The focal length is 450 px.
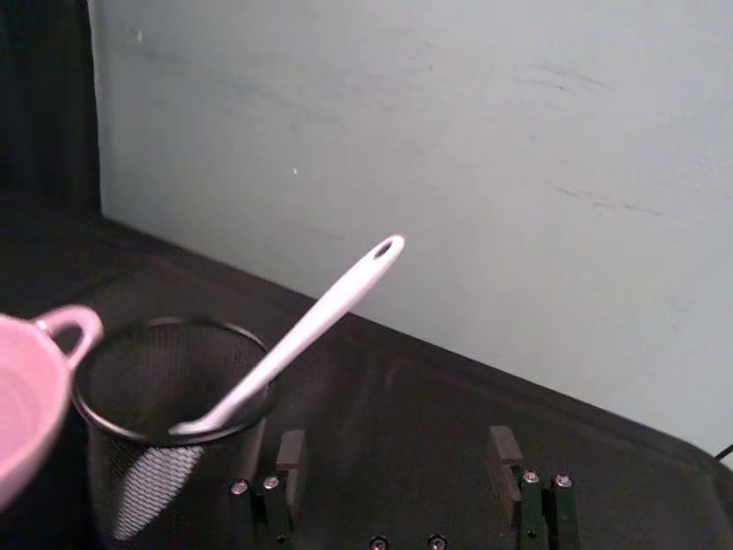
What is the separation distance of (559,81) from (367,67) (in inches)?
10.82

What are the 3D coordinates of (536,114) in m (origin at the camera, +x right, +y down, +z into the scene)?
(0.240, -0.228, 0.632)

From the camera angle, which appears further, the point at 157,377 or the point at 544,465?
the point at 544,465

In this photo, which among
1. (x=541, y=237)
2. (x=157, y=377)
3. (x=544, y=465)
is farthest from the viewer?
(x=541, y=237)

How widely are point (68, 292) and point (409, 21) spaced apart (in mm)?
553

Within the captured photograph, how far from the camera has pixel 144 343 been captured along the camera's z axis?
0.755 ft

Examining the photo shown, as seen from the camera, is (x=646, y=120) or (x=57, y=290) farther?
(x=646, y=120)

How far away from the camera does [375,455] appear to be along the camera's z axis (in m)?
0.33

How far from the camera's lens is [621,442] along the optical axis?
39.5 cm

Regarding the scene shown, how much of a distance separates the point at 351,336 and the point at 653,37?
1.745 ft

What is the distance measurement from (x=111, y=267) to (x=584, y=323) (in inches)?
26.47

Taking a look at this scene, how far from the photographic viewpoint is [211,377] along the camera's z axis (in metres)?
0.26

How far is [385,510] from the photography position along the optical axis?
0.30 m

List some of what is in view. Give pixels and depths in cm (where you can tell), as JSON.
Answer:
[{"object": "cup", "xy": [171, 424]}, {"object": "spoon", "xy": [309, 328], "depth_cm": 21.5}]

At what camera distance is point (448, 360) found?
0.45 m

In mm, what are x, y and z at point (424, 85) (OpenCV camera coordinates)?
(86, -280, 662)

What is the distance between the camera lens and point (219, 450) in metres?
0.19

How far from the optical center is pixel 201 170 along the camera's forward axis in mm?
829
